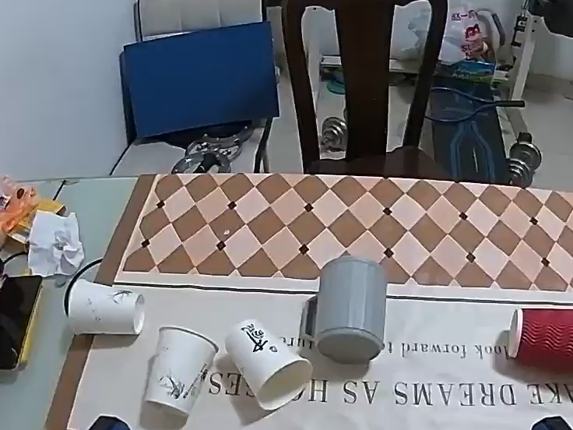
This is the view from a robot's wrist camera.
Should a gripper that must stay clear of the red ribbed cup at (559,340) avoid moving right from the grey cup at (347,308), as seen by the camera?
yes
If a robot mixed up left and right and fetched what it thought was the left one of the red ribbed cup at (559,340) and the grey cup at (347,308) in this image, which would it bring, the red ribbed cup at (559,340) or the grey cup at (347,308)?
the red ribbed cup
